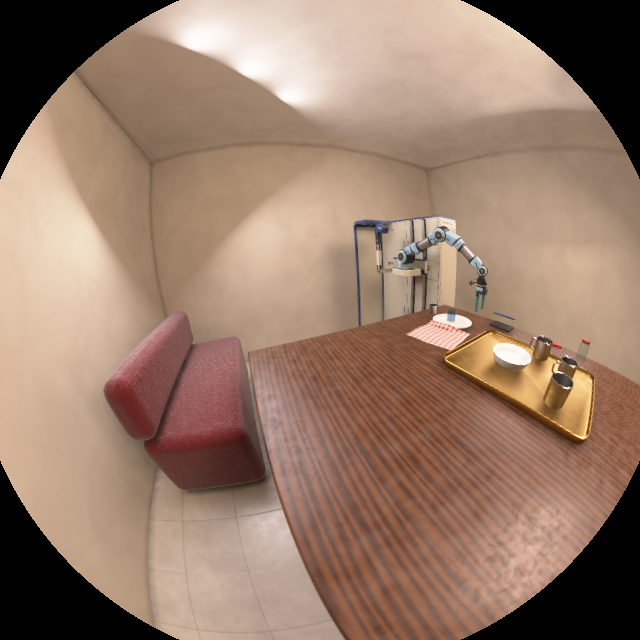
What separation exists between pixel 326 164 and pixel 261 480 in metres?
3.118

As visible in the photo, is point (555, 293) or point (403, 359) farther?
point (555, 293)

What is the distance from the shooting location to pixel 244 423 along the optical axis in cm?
92.9

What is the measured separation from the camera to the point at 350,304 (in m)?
2.752

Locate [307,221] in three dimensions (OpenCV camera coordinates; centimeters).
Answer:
(-14.4, -113.4, 224.4)

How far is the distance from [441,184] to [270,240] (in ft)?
9.221

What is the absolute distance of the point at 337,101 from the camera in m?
1.103

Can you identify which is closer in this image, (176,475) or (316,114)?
(176,475)

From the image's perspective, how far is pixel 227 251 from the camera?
2.025 m

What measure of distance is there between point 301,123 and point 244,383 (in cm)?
245.8

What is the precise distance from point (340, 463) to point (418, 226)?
5.688 ft

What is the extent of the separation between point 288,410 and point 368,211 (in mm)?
2631

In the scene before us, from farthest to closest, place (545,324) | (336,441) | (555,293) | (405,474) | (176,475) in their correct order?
1. (545,324)
2. (555,293)
3. (176,475)
4. (336,441)
5. (405,474)

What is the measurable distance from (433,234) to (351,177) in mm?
1705

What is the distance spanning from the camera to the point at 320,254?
241.6 centimetres

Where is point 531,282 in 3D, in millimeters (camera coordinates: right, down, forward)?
(2584, -458, 1614)

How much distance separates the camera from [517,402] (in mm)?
418

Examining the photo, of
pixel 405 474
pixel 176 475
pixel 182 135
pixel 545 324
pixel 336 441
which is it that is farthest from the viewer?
pixel 545 324

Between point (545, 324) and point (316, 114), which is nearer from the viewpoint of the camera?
point (316, 114)

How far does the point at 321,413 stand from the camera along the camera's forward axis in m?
0.590

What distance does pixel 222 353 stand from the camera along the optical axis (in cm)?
163.2

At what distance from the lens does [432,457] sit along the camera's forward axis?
0.379 meters

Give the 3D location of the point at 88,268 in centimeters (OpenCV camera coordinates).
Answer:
(-137.0, -30.5, 67.0)
